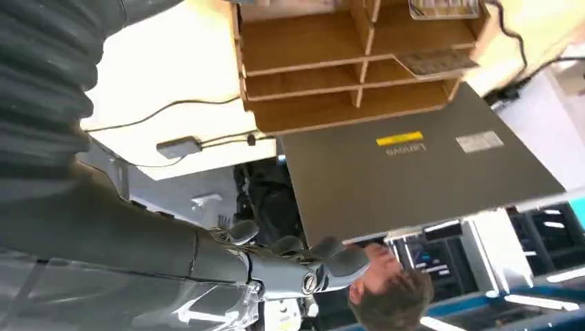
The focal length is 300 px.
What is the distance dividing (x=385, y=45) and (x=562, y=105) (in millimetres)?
538

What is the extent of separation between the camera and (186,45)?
32.6cm

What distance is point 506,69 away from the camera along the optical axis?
551mm

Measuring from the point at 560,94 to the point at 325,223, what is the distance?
0.541 m

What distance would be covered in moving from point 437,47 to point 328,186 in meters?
0.223

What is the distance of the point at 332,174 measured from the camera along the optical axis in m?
0.426

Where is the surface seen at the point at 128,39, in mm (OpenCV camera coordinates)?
(-167, -130, 300)

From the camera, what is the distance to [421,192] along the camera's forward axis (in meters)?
0.404

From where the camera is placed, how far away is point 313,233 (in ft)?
1.217

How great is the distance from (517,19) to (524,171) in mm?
215

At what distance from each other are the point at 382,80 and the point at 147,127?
0.373m

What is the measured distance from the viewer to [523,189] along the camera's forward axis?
401 mm

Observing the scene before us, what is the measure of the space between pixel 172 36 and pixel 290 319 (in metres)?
2.015

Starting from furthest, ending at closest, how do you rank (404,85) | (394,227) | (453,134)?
(453,134) → (394,227) → (404,85)

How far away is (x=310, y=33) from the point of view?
24.6cm

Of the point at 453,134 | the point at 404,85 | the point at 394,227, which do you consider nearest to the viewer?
the point at 404,85

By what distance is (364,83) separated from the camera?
256mm

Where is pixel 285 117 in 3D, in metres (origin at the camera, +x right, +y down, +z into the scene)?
(-0.007, -0.046, 0.271)

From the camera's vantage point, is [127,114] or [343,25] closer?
[343,25]

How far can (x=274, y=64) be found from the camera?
0.228 m

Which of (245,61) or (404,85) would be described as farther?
(404,85)

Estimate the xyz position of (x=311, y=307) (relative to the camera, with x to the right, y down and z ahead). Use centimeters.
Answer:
(13.5, 103.1, 218.5)

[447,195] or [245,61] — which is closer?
[245,61]
